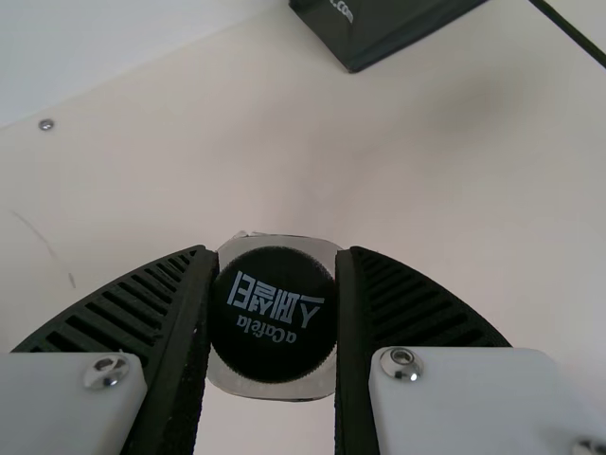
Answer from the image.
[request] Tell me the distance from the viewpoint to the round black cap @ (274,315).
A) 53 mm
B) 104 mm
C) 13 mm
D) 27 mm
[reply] B
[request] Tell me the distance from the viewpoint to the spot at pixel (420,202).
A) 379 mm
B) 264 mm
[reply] A
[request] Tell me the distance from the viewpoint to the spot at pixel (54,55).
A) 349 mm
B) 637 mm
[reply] A
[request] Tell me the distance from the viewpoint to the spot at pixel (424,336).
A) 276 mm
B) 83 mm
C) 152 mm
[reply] B
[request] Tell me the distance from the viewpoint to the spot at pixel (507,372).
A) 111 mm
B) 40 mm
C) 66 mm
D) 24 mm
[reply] C
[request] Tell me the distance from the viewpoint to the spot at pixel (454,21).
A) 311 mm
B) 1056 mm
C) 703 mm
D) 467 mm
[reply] D
